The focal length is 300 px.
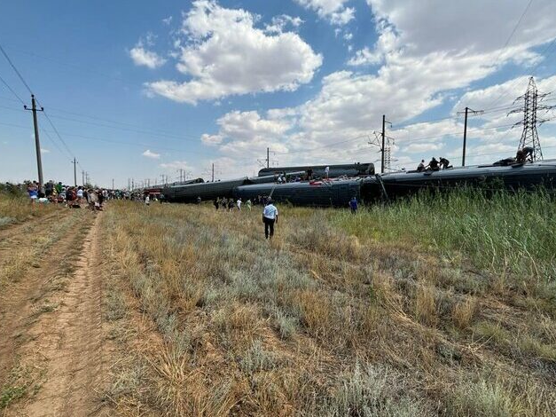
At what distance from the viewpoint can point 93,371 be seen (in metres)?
3.02

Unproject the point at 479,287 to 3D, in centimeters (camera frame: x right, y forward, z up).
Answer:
(381, 550, -150)

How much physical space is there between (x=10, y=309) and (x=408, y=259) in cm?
795

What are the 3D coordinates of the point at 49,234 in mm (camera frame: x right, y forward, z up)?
(-8291, 11376, -957)

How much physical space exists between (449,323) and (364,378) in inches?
83.3

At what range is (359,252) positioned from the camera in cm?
855

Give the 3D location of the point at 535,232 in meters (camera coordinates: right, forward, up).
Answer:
(6.84, 7.66, -0.65)

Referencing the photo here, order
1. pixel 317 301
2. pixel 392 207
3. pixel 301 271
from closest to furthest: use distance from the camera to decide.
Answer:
pixel 317 301 → pixel 301 271 → pixel 392 207

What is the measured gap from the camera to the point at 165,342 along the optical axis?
11.5 ft

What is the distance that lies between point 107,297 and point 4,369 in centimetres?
195

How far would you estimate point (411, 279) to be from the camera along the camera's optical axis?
20.0 ft

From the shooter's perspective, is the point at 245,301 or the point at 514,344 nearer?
the point at 514,344

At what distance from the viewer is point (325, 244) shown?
9955mm

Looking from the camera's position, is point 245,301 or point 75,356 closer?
point 75,356

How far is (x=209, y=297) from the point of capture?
15.8 ft

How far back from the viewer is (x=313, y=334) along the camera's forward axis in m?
3.82

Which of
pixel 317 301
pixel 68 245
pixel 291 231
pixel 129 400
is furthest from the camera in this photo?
pixel 291 231

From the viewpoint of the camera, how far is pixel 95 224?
53.0 feet

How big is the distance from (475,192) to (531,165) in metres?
4.15

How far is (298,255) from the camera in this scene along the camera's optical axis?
892 centimetres

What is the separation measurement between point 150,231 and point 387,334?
1069 cm

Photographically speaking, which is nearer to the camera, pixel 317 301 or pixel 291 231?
pixel 317 301

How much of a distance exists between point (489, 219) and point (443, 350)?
25.8ft
